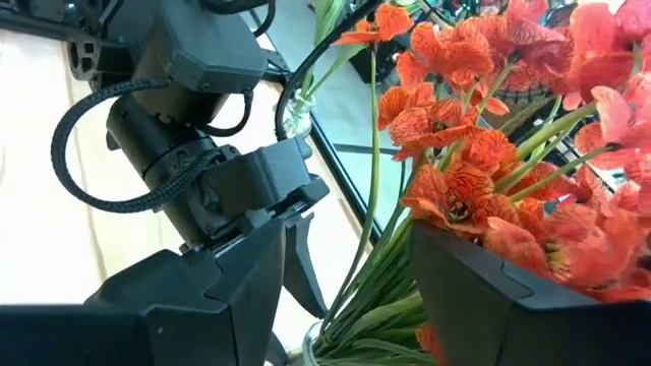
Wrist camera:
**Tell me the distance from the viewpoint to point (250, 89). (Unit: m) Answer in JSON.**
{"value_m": 0.208}

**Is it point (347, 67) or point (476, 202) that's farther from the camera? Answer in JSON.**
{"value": "point (347, 67)"}

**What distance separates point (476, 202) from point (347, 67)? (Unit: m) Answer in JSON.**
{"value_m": 3.323}

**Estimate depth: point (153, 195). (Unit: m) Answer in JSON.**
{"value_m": 0.200}

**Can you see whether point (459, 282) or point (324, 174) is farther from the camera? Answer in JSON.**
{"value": "point (324, 174)"}

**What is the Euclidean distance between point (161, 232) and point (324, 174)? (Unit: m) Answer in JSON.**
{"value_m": 0.281}

